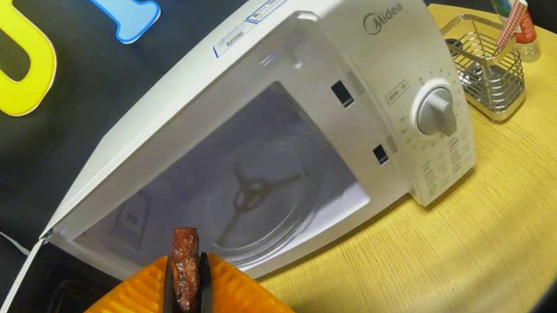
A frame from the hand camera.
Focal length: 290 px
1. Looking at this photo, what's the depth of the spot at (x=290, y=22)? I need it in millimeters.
137
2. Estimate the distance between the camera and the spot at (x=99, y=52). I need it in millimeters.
482
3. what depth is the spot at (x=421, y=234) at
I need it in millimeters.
251
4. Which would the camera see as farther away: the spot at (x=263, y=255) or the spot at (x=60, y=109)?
spot at (x=60, y=109)
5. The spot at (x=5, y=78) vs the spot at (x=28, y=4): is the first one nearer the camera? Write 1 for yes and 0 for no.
0
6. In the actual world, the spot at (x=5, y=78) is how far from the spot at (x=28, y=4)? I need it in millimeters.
222
